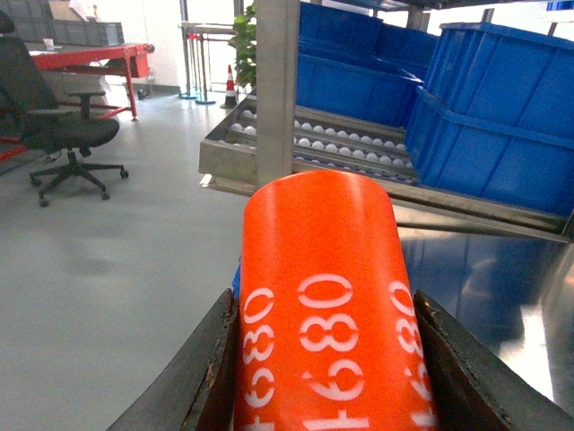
depth from camera for the capacitor located at (323,297)
Measure in centimetres. Format: JSON
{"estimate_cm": 7.7}

Which is nearer in depth, the spot at (385,143) or the spot at (246,382)? Format: JSON
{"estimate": "spot at (246,382)"}

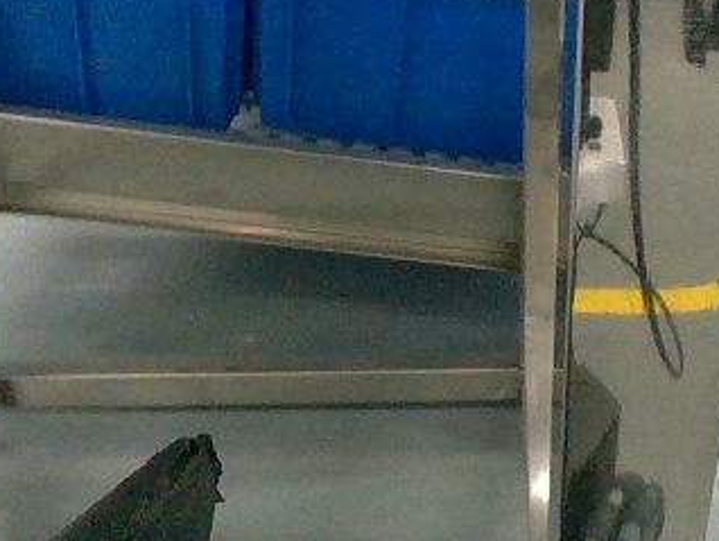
depth from camera for the spot at (437,44)
Measure in centimetres. Format: JSON
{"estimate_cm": 84.5}

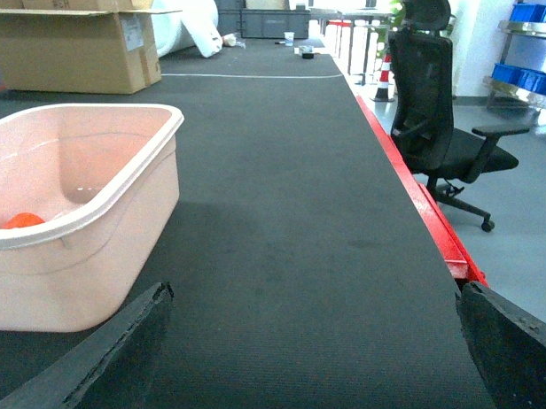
depth from camera for the spot at (228,369)
Measure in centimetres. Format: JSON
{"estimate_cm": 32.6}

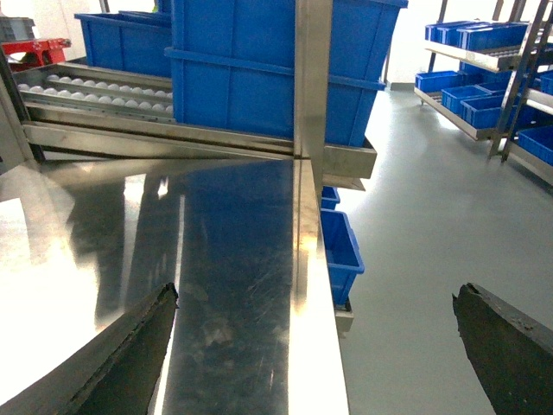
depth from camera for the spot at (205,91)
Measure in centimetres. Format: JSON
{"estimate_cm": 77.8}

